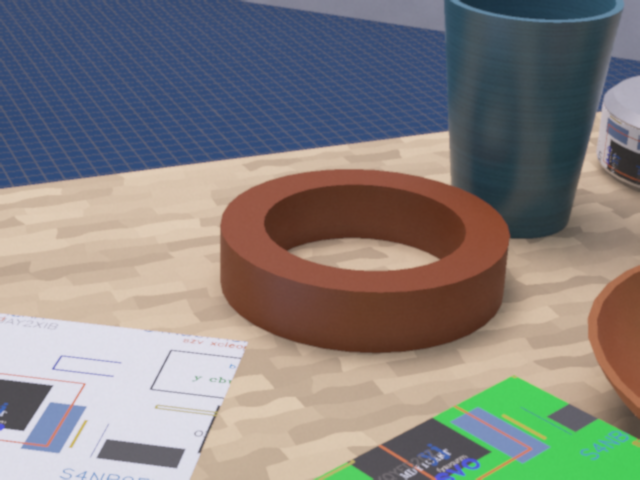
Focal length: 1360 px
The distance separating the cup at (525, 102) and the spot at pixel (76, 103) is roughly 227.0 cm.
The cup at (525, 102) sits 52.8 cm from the camera.
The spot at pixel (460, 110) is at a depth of 54.7 cm.
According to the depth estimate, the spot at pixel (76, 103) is 271.6 cm from the camera.
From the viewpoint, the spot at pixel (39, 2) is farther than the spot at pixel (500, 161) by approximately 280.2 cm.
